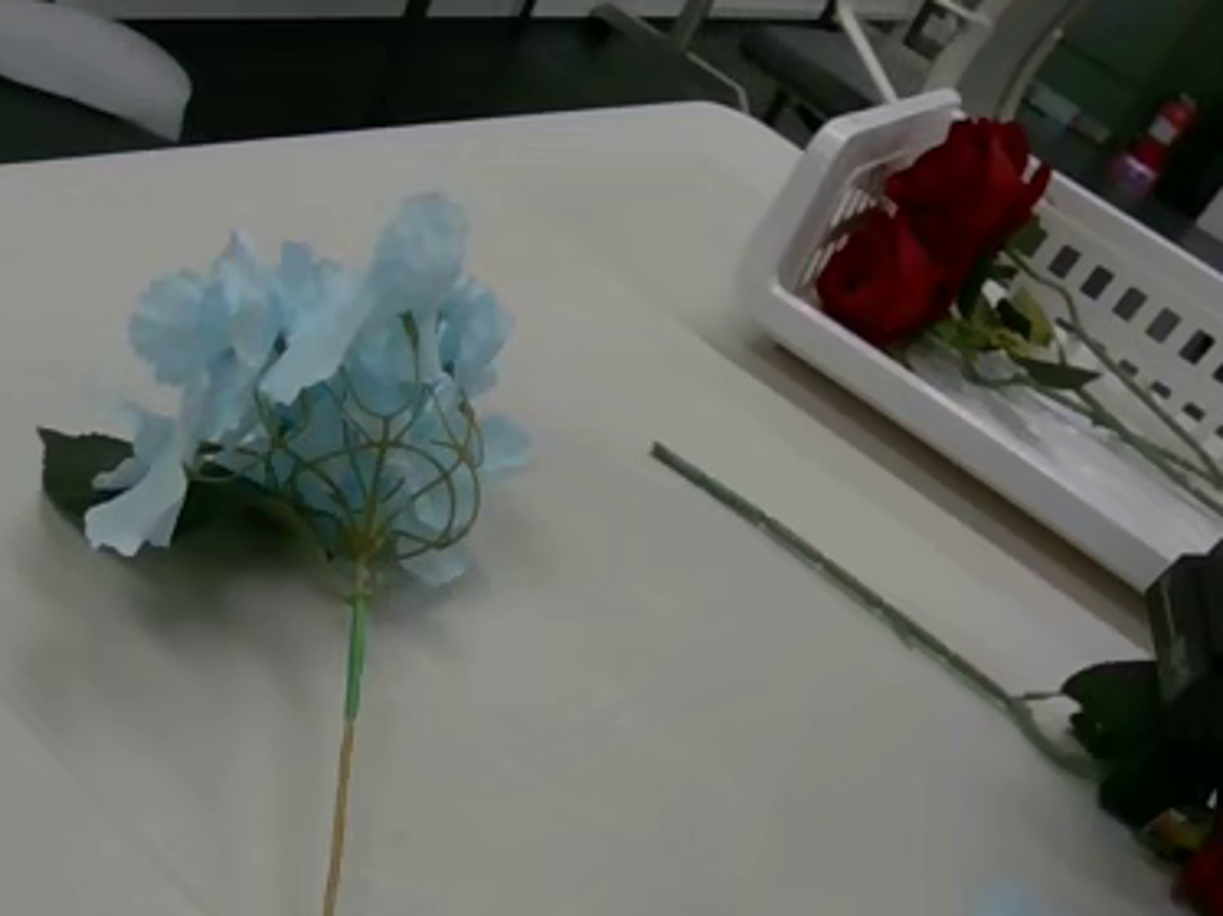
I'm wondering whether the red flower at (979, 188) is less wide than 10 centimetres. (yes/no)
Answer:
yes
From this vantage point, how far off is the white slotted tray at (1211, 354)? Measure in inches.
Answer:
~32.1 inches
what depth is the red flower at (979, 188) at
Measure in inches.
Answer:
~28.8 inches
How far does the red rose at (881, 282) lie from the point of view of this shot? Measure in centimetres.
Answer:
~72.3 centimetres
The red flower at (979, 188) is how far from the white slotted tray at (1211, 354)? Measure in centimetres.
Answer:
~21.5 centimetres
